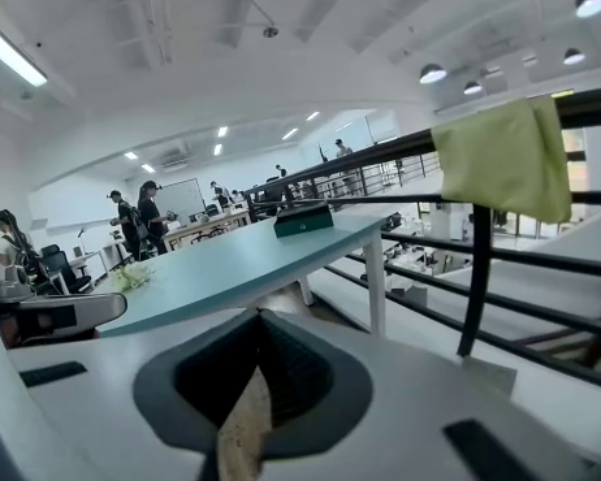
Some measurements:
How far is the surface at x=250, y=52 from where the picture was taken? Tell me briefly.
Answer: About 2.45 m from the camera.
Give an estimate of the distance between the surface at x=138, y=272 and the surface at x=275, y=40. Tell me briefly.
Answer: approx 4.19 m
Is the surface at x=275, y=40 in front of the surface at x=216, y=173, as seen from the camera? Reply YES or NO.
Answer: YES
